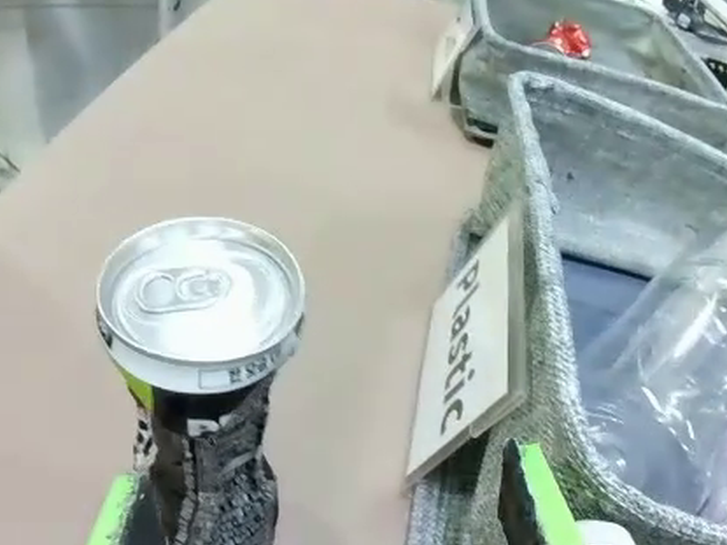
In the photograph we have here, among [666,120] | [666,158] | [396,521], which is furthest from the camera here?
[666,120]

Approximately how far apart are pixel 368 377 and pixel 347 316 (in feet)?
0.137

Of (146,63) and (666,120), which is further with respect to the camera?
(146,63)

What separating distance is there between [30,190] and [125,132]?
94mm

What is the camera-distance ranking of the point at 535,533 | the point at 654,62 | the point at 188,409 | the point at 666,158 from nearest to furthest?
1. the point at 535,533
2. the point at 188,409
3. the point at 666,158
4. the point at 654,62

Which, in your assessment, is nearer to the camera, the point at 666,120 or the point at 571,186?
the point at 571,186

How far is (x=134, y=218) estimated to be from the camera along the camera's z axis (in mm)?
374

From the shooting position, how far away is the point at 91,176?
40.4cm

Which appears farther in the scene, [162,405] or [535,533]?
[162,405]

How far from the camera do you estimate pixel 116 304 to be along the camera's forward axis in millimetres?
148

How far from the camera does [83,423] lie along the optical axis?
261 mm

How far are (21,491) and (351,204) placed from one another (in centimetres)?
26.3

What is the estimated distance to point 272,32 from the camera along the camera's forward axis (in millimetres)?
631

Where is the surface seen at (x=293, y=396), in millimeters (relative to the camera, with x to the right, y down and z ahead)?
(-32, 57, 288)

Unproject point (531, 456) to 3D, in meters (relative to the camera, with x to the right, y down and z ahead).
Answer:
(0.038, 0.041, 0.136)

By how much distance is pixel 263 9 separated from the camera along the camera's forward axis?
690 mm

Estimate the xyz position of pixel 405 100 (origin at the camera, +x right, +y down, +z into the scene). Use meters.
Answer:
(0.038, -0.148, 0.535)

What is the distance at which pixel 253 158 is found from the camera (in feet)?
1.440

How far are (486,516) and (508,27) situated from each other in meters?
0.619

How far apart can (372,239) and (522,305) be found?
166 mm

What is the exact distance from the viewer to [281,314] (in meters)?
0.155

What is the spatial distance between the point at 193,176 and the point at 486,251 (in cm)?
21.7

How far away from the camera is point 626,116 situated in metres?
0.349
